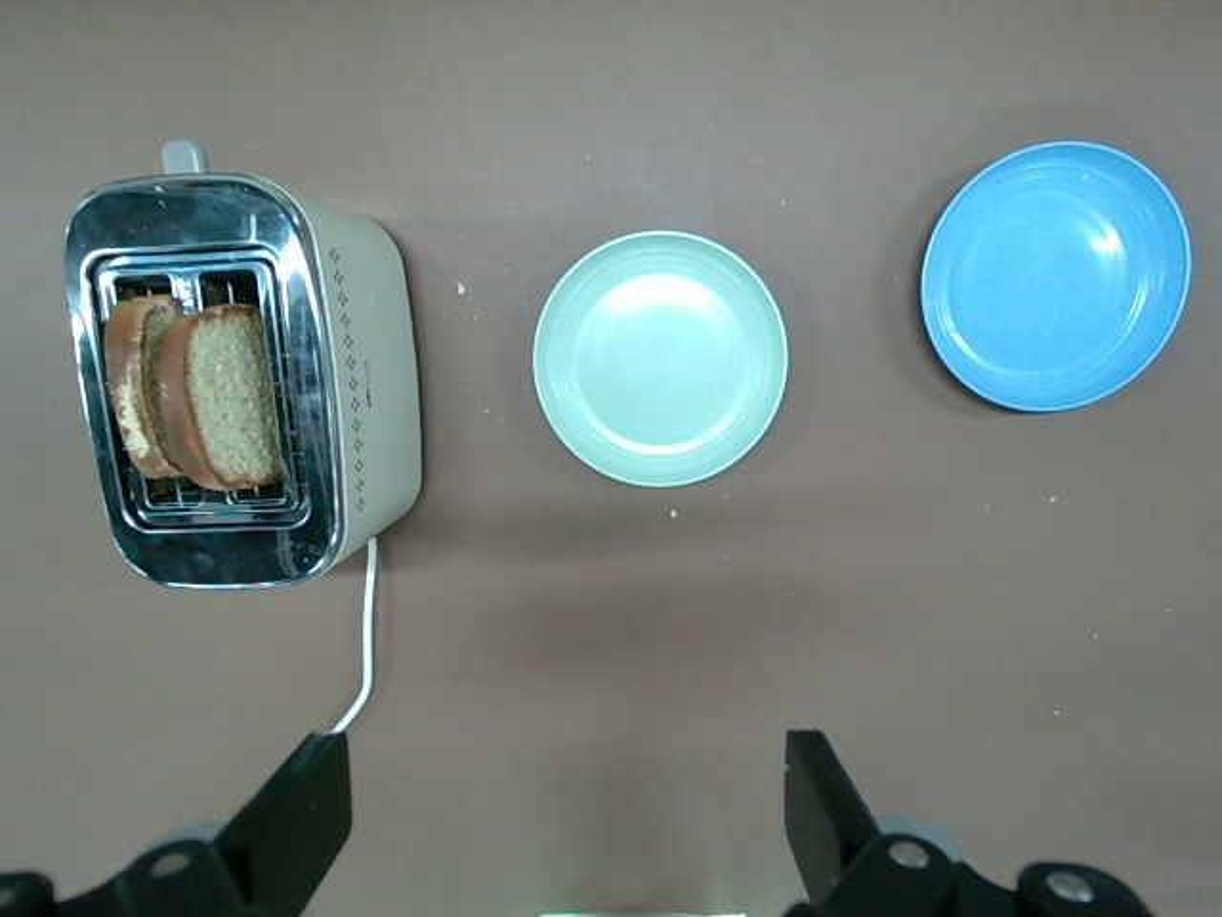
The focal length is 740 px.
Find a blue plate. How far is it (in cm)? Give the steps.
Pixel: (1058, 258)
Edges: (1056, 144), (1056, 409)
Size in the image = 409 − 144 = 265 px
True size ≈ 19.6 cm
Distance = focal length × true size / size in the image = 740 × 19.6 / 265 = 54.7 cm
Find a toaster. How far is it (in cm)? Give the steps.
Pixel: (193, 234)
Edges: (223, 174), (272, 586)
Size in the image = √((272 − 223)² + (586 − 174)²) = 415 px
True size ≈ 24.5 cm
Distance = focal length × true size / size in the image = 740 × 24.5 / 415 = 43.7 cm
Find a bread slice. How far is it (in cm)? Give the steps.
Pixel: (218, 409)
Edges: (204, 309), (229, 487)
Size in the image = √((229 − 204)² + (487 − 309)²) = 180 px
True size ≈ 10.1 cm
Distance = focal length × true size / size in the image = 740 × 10.1 / 180 = 41.5 cm
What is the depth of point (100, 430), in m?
0.446
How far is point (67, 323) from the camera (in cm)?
61.9
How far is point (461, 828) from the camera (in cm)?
69.2
